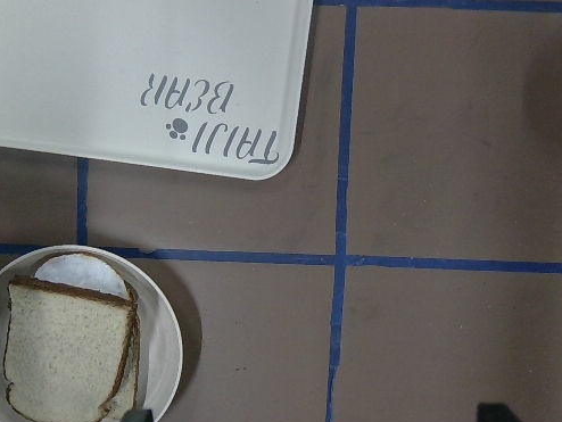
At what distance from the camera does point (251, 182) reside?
49.5 centimetres

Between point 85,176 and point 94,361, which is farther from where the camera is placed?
point 85,176

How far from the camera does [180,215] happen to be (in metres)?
0.50

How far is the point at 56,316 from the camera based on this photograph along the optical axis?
1.478 feet

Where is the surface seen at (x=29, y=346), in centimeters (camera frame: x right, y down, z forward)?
(-22.2, 11.9, 45.8)

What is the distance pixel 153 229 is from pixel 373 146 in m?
0.22

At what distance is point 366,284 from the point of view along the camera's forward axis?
0.50 m

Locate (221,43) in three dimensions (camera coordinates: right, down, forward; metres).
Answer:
(-0.055, -0.152, 0.487)

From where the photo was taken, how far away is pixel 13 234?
1.636ft

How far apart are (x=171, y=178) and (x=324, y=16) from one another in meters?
0.20

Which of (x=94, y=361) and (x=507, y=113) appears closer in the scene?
(x=94, y=361)

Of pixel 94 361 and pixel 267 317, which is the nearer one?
pixel 94 361

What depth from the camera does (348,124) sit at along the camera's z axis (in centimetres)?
49.3

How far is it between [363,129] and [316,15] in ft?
0.36

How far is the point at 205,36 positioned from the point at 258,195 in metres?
0.15

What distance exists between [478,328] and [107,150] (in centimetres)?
38.7

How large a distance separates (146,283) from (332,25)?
0.958 ft

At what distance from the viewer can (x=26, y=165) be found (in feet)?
1.62

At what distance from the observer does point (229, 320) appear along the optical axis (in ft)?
1.65

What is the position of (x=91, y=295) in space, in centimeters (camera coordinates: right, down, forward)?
(-16.2, 7.2, 45.0)

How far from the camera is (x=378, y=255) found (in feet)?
1.64
